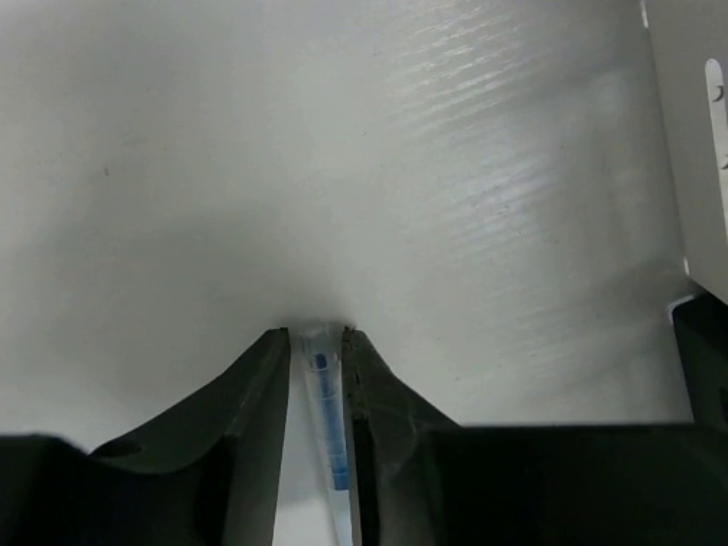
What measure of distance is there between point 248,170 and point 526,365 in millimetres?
93

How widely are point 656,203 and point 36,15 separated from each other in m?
0.146

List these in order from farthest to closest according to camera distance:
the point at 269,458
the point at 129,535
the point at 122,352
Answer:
the point at 122,352, the point at 269,458, the point at 129,535

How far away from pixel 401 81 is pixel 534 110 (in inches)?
1.23

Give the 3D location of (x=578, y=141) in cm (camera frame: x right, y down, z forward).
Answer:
(4.9, -3.1, 13.3)

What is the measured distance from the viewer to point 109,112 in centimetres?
12.0

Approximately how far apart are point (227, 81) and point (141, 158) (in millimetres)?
26

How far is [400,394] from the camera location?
0.097 metres

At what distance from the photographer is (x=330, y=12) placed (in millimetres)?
116

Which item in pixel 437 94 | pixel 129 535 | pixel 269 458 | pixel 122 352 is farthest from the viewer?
pixel 122 352

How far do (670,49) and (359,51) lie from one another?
6.4 centimetres

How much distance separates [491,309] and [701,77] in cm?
6.9

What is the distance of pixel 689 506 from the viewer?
32mm

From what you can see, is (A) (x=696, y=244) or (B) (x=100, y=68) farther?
(A) (x=696, y=244)

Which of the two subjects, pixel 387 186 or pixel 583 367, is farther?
pixel 583 367

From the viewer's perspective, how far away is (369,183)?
0.133m

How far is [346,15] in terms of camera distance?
0.382 ft

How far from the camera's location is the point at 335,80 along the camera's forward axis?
0.400ft

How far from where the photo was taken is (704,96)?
0.114m

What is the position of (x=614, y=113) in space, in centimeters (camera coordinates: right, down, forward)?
(5.7, -3.6, 13.1)

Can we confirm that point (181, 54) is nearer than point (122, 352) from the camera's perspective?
Yes

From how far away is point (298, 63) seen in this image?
0.120 metres

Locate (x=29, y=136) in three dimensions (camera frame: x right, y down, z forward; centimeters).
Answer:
(-7.4, -3.0, 12.0)
